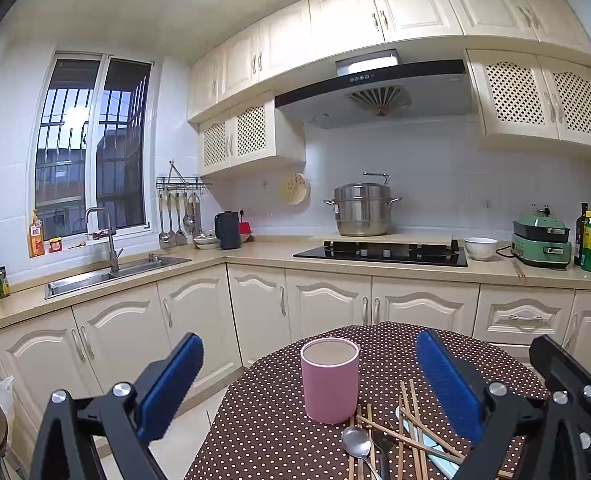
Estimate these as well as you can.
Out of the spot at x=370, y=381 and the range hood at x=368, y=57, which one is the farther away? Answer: The range hood at x=368, y=57.
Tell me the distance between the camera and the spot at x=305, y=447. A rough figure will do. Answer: Roughly 10 inches.
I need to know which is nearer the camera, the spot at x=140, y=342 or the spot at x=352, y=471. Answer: The spot at x=352, y=471.
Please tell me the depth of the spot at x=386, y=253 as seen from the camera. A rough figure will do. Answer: Roughly 39 inches.
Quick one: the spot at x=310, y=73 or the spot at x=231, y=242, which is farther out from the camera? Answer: The spot at x=231, y=242.
